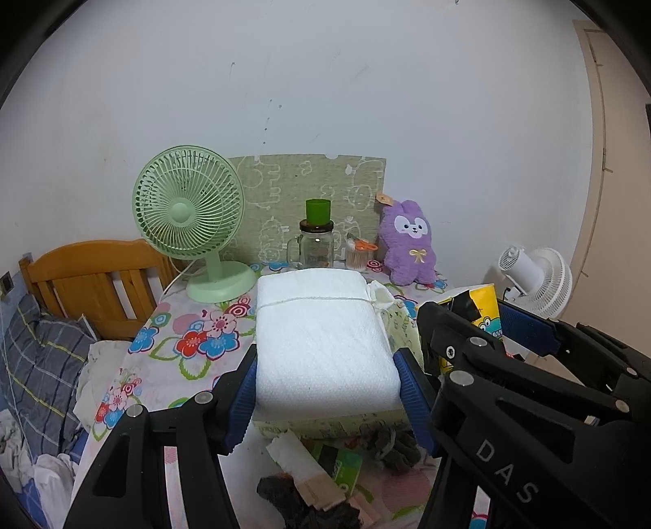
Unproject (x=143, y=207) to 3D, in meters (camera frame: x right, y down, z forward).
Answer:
(-0.329, -0.137, 0.339)

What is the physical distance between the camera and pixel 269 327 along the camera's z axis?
0.377 feet

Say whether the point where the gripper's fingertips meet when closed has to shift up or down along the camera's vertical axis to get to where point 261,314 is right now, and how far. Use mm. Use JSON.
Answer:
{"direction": "up", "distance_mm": 20}

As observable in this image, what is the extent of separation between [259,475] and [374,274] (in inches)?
20.06

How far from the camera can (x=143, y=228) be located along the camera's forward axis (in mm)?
364

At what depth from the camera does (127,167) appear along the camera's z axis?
1.510 feet

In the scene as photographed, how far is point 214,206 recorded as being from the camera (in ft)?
1.207

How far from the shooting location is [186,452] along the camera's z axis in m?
0.046

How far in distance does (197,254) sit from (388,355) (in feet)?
1.405

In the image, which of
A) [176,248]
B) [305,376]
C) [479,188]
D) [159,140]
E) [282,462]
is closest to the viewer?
[305,376]

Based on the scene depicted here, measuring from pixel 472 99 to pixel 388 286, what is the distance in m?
0.616

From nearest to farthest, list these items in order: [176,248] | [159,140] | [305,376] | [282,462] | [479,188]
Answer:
[305,376], [282,462], [176,248], [159,140], [479,188]

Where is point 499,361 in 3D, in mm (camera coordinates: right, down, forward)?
(54, 24, 63)

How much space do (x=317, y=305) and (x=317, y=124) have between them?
0.548 m

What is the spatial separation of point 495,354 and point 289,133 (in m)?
0.606

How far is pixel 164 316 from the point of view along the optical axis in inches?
17.33

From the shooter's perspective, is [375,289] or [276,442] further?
[276,442]

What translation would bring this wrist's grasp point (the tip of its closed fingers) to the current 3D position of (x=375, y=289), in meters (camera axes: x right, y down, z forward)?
(0.028, -0.032, 0.013)

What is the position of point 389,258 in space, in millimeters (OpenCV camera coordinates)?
(147, -62, 583)

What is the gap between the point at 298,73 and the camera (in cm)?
43.3

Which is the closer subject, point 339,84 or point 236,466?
point 236,466

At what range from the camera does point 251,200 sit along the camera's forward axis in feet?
1.914

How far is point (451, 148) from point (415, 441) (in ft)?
2.292

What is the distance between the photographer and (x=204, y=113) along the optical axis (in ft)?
1.464

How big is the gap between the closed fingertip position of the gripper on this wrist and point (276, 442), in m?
0.159

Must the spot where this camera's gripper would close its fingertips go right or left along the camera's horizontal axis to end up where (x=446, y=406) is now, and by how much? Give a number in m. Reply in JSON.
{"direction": "right", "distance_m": 0.031}

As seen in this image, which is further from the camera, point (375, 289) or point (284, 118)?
point (284, 118)
